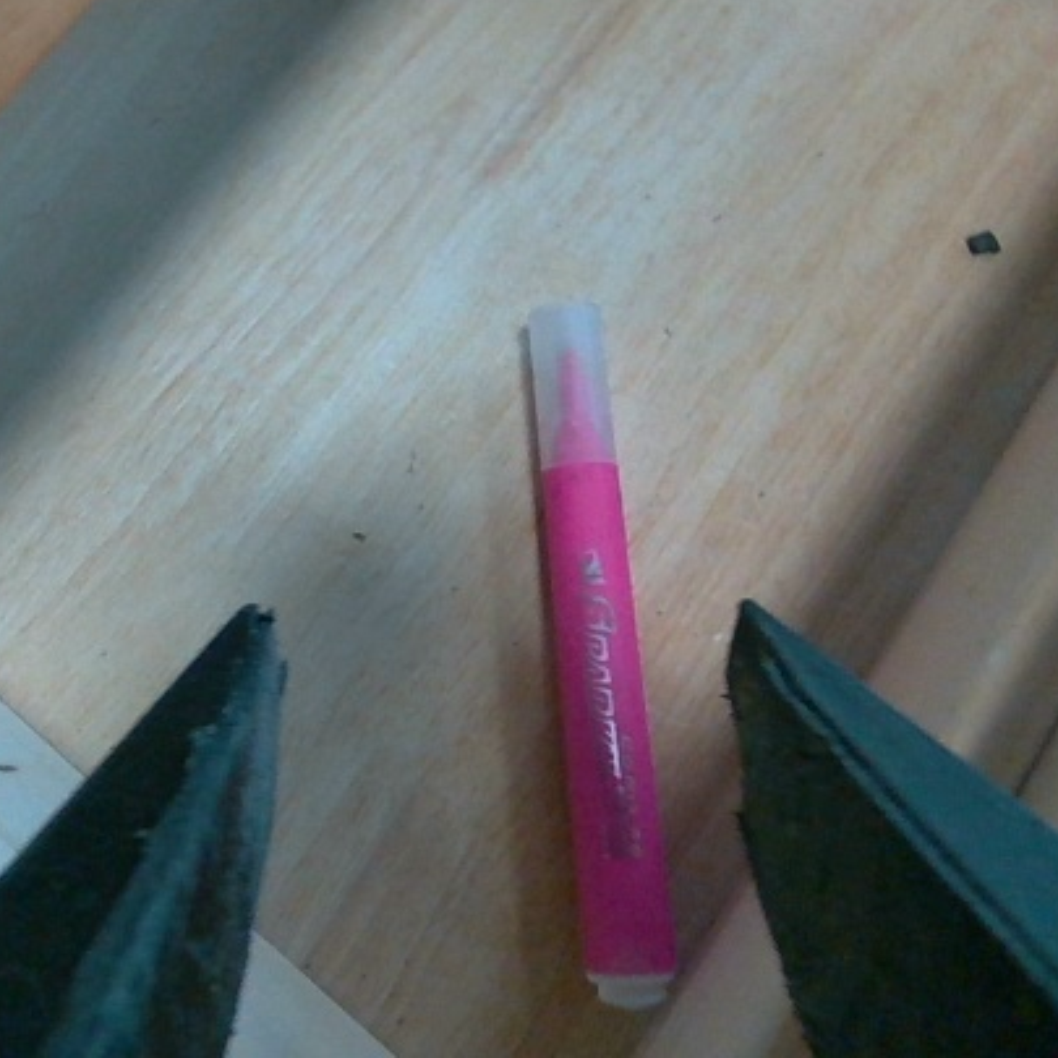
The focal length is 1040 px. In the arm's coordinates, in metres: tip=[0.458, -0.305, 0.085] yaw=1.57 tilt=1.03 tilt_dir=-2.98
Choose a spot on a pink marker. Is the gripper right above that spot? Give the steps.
Pink marker: at (599, 719)
Spot straight below the gripper: (564, 820)
Offset right in the image ≈ 0.008 m
Offset up in the image ≈ 0.017 m
Image right, in the arm's axes = (cos(yaw), sin(yaw)) = (cos(1.57), sin(1.57)) = (0.001, 1.000)
Image up, in the arm's axes = (-sin(yaw), cos(yaw)) = (-1.000, 0.001)
Move = offset right × image right + offset up × image up = 0.008 × (0.001, 1.000) + 0.017 × (-1.000, 0.001) = (-0.017, 0.008) m
Target = tip + move = (0.458, -0.305) + (-0.017, 0.008) = (0.441, -0.297) m
Length of the move = √((-0.017)² + 0.008²) = 0.019 m
Lined up (within 0.02 m)? 0.019 < 0.02, so yes
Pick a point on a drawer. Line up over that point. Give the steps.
Drawer: at (335, 327)
Spot straight below the gripper: (564, 820)
Offset right in the image ≈ -0.045 m
Offset up in the image ≈ 0.110 m
Image right, in the arm's axes = (cos(yaw), sin(yaw)) = (cos(1.57), sin(1.57)) = (0.001, 1.000)
Image up, in the arm's axes = (-sin(yaw), cos(yaw)) = (-1.000, 0.001)
Move = offset right × image right + offset up × image up = -0.045 × (0.001, 1.000) + 0.110 × (-1.000, 0.001) = (-0.110, -0.045) m
Target = tip + move = (0.458, -0.305) + (-0.110, -0.045) = (0.348, -0.350) m
Length of the move = √((-0.110)² + (-0.045)²) = 0.119 m
Lined up before moving (within 0.02 m)? 0.119 ≥ 0.02, so no
